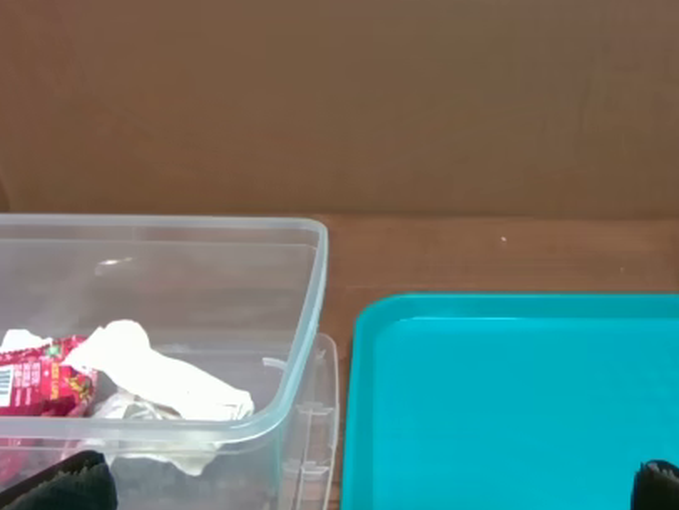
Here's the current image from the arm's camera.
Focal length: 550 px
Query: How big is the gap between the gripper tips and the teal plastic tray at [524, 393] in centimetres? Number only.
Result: 28.4
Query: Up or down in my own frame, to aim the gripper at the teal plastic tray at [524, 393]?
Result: down
